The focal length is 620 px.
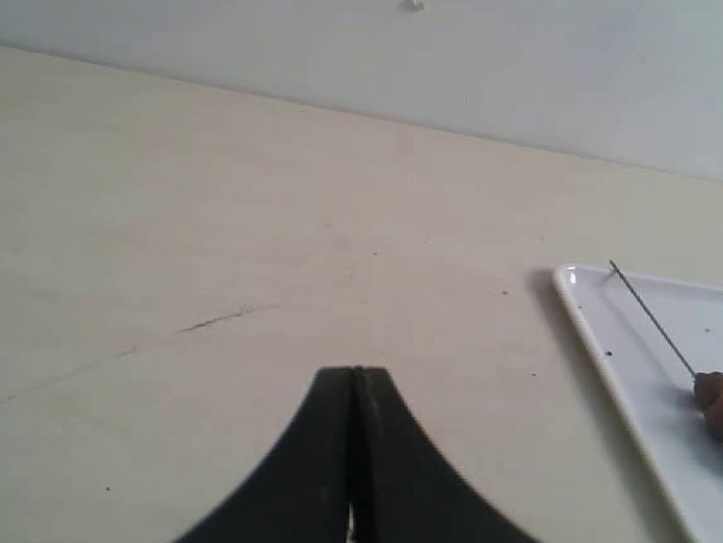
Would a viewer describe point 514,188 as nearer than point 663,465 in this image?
No

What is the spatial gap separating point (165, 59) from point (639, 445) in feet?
1.85

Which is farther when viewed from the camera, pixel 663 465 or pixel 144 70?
pixel 144 70

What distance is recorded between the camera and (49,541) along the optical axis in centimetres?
25.9

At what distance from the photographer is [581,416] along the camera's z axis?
39.1cm

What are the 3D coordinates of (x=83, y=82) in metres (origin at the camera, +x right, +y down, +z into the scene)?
(-0.270, -0.184, 0.599)

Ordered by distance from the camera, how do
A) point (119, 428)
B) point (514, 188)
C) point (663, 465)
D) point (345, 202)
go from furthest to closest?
point (514, 188), point (345, 202), point (663, 465), point (119, 428)

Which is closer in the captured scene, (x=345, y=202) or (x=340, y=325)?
(x=340, y=325)

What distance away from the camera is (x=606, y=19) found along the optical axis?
65.7 centimetres

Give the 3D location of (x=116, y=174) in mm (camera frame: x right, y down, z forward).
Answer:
(-192, -76, 484)

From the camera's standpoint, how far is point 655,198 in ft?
2.25

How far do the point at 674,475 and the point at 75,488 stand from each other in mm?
320

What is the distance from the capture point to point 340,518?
0.238 ft

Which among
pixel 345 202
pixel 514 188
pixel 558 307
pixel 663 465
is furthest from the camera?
pixel 514 188

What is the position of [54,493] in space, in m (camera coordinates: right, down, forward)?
(-0.134, 0.096, 0.275)

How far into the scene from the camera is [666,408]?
0.41 metres

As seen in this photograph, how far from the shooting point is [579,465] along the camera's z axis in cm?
36.0

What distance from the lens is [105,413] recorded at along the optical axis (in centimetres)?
31.1

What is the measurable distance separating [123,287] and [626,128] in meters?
0.61

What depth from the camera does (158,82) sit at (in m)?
0.64

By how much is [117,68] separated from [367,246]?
361 millimetres

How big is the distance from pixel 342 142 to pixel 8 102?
302 mm

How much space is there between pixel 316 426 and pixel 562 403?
335 millimetres
